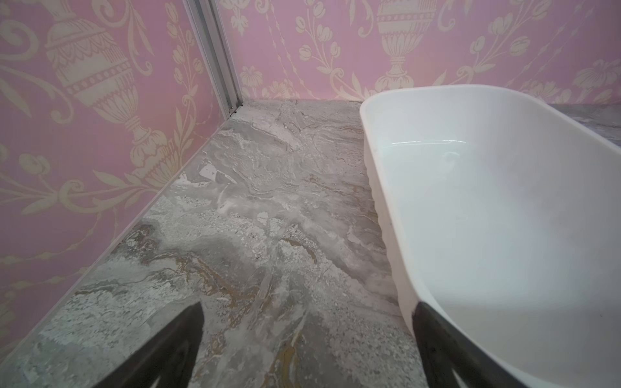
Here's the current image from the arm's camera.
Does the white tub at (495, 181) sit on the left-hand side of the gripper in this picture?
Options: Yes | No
No
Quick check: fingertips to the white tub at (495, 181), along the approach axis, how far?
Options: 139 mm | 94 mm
139 mm
